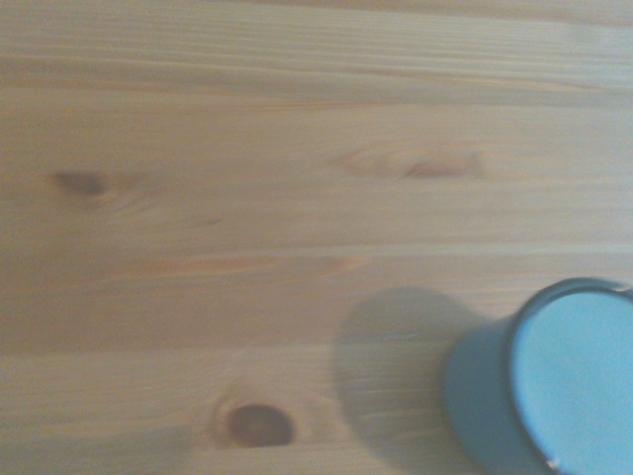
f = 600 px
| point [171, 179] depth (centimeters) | 30.6 |
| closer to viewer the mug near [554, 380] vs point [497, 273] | mug near [554, 380] |
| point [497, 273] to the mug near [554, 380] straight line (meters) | 0.092 |
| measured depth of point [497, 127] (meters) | 0.352 |
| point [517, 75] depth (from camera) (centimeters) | 36.7 |
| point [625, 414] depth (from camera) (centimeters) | 23.8 |
